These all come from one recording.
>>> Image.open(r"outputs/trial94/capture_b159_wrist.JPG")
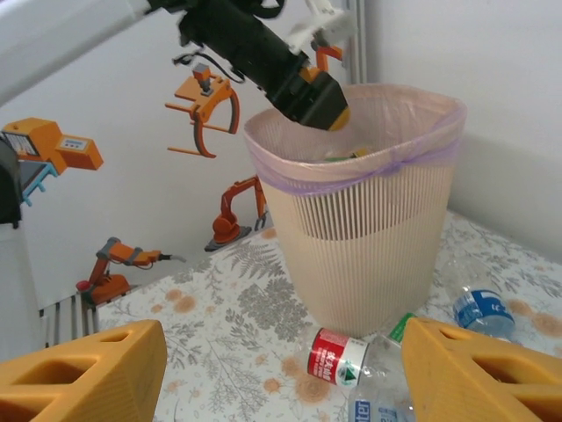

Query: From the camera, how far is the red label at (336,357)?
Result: about 16.7 inches
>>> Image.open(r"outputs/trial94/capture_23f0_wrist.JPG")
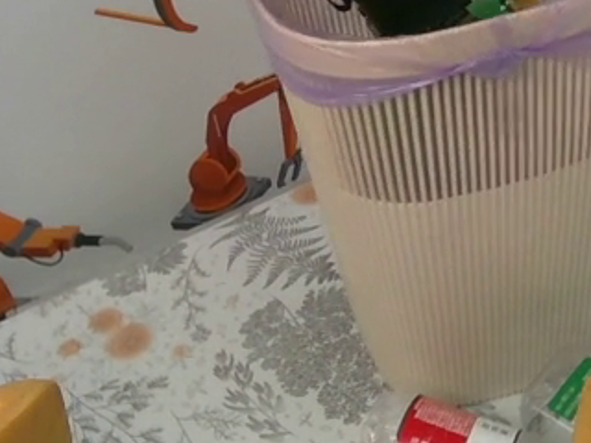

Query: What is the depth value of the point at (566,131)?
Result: about 15.0 inches
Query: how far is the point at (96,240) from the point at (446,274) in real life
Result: about 18.4 inches
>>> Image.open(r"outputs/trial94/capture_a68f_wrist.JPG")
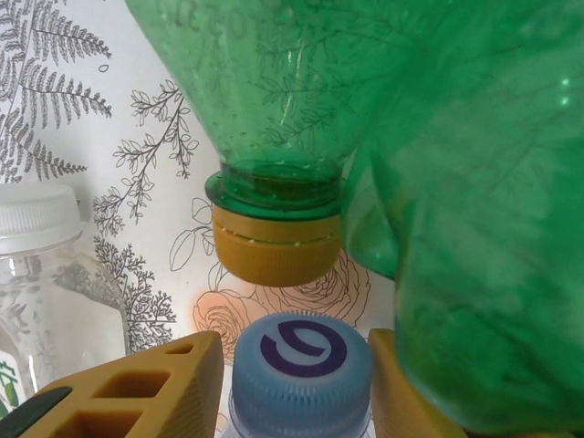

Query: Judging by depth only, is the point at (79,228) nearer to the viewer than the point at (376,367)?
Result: no
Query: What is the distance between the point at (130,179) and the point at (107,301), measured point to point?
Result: about 2.1 inches
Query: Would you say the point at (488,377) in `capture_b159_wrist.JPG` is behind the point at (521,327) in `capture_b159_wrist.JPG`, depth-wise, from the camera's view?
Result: no
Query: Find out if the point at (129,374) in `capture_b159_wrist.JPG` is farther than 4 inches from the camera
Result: no
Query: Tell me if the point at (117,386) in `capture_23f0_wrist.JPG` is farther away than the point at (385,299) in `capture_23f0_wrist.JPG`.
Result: yes
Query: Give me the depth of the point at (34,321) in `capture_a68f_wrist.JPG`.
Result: about 4.9 inches
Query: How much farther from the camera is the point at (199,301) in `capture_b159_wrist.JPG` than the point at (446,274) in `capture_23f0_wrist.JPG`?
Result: 7.6 inches
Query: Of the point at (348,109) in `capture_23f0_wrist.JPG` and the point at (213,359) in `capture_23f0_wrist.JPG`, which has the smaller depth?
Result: the point at (348,109) in `capture_23f0_wrist.JPG`
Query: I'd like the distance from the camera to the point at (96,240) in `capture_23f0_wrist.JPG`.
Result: about 31.3 inches
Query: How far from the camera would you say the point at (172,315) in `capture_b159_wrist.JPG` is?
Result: about 24.2 inches
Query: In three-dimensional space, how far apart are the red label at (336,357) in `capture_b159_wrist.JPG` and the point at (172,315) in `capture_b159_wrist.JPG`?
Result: about 12.8 inches
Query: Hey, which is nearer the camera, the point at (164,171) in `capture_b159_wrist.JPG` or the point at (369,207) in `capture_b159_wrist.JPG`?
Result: the point at (369,207) in `capture_b159_wrist.JPG`
